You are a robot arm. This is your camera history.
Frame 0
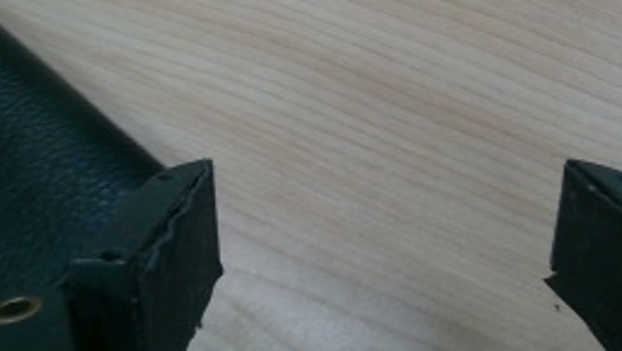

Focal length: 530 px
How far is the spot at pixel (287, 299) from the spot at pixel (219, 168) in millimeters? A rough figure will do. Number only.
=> 42
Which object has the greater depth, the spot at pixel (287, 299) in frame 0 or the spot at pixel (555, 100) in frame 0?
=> spot at pixel (555, 100) in frame 0
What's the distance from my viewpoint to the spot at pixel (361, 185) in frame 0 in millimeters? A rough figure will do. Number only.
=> 146
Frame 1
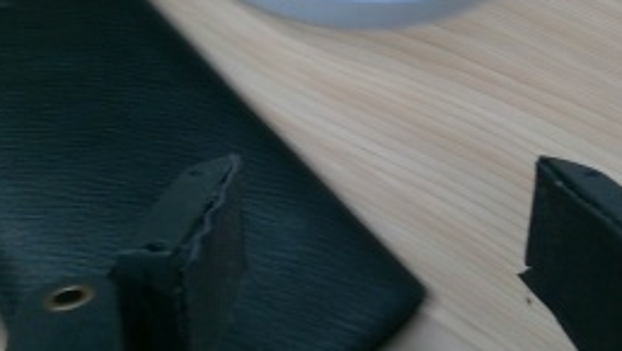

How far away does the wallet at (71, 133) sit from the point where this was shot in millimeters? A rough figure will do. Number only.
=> 173
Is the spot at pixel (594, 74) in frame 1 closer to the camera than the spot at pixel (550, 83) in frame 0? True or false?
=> false
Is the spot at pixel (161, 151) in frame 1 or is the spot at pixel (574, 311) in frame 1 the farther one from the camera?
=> spot at pixel (161, 151) in frame 1
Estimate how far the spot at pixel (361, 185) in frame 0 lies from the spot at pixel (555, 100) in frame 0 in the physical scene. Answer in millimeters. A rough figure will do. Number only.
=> 71
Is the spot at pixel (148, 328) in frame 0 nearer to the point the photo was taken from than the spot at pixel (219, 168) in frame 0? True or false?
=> true
